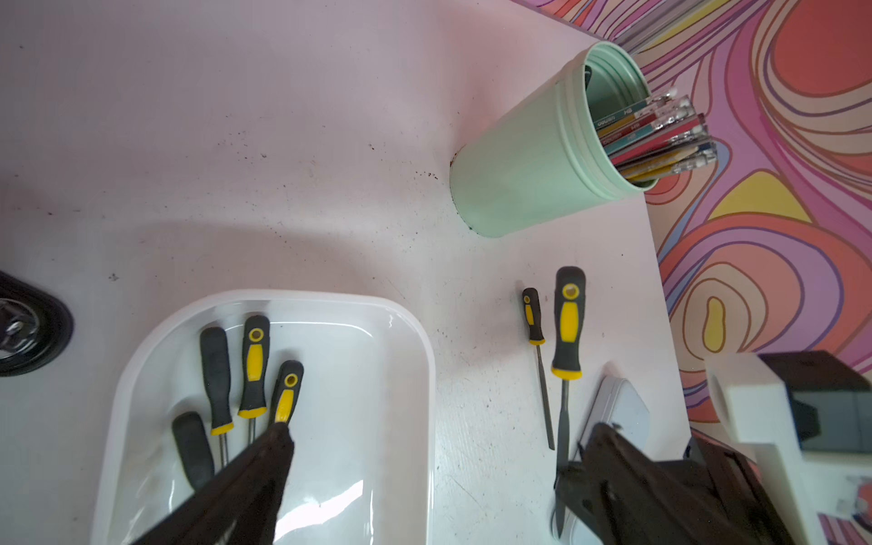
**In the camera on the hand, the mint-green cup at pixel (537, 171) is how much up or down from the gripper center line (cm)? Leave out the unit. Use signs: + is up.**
4.4

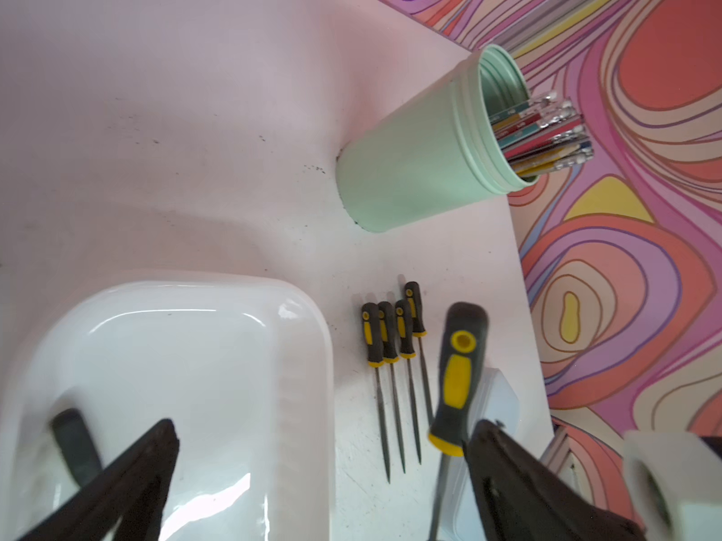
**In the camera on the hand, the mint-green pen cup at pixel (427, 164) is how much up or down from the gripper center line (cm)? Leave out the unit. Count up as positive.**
4.6

